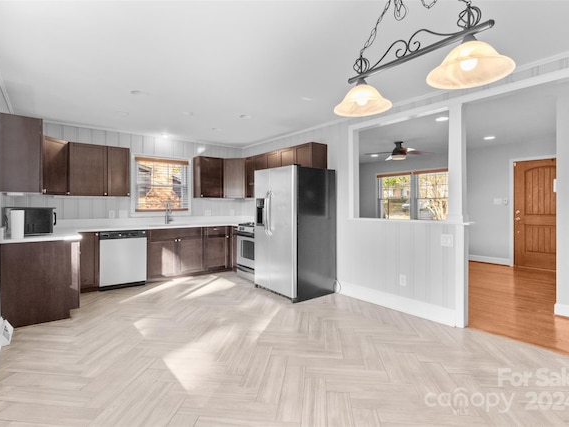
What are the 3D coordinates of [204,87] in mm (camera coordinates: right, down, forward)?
(-851, -1338, 3438)

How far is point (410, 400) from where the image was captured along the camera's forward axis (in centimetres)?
206

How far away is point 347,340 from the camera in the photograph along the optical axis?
2.96 meters

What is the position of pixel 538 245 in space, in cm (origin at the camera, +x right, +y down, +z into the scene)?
(481, 61, 620)

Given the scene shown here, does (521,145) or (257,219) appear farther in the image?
(521,145)

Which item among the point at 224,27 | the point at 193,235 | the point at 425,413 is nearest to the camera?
the point at 425,413

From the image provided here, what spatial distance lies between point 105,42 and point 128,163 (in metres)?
2.96

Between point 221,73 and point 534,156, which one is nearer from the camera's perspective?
point 221,73

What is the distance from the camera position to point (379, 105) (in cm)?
207

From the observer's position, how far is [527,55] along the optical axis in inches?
106

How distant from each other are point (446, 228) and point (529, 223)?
13.7 feet

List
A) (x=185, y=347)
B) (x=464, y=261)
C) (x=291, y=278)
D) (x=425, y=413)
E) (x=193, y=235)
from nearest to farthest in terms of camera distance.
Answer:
(x=425, y=413)
(x=185, y=347)
(x=464, y=261)
(x=291, y=278)
(x=193, y=235)

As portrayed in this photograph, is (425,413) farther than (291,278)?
No

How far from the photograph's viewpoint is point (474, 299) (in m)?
4.30

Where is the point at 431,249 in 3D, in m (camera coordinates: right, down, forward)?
(1.61, 0.39, 3.56)

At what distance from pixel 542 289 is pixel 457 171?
290cm

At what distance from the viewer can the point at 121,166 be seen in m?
5.10

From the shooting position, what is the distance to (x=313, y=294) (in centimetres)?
436

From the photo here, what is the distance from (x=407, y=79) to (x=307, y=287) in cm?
270

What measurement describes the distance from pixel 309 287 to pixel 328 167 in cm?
176

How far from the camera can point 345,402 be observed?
2032 mm

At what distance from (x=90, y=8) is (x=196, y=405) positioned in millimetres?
2601

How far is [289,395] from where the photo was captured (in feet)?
6.92
